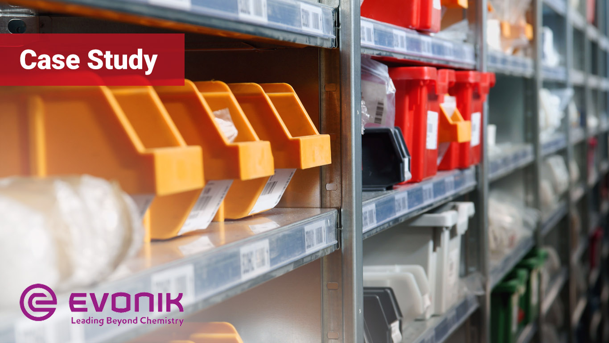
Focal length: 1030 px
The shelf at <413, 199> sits 187.5 centimeters from the camera.
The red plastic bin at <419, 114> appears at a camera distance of 199.4 centimeters.
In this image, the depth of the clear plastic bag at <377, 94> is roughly 188.2 centimeters.
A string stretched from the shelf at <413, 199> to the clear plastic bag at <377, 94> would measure 20.2 centimeters.
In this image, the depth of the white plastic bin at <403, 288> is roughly 200.7 centimeters.
